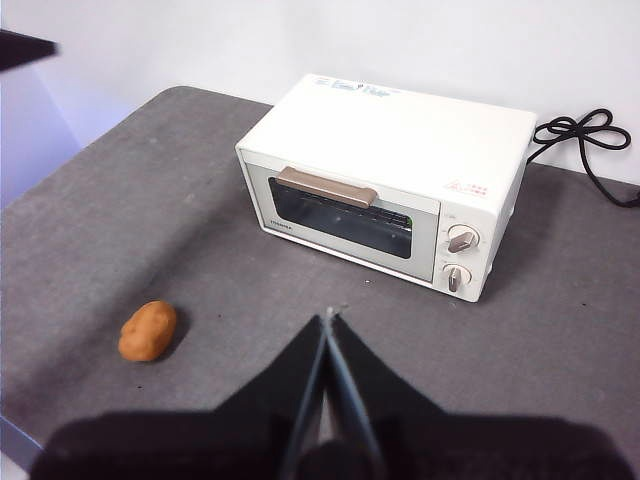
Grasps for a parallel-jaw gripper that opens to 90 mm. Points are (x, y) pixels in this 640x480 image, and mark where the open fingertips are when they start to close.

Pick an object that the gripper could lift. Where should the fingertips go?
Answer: [[117, 352], [179, 331]]

